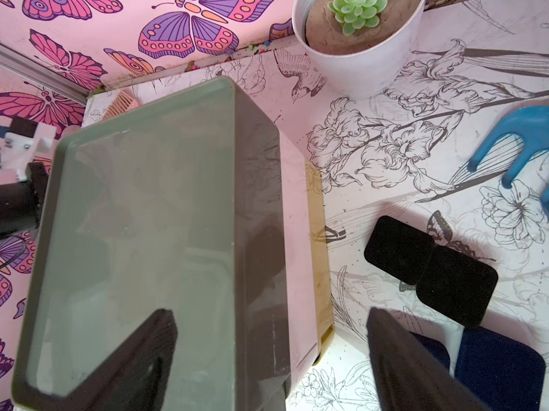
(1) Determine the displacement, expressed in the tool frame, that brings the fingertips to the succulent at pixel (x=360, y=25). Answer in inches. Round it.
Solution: Right: 3 inches, up: 4 inches, forward: 9 inches.
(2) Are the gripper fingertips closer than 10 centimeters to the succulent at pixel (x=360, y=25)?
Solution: No.
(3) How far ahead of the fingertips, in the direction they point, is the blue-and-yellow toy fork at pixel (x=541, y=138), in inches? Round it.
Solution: 7 inches.
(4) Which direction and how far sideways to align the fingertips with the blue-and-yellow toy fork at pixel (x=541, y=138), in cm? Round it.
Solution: Right: 27 centimeters.
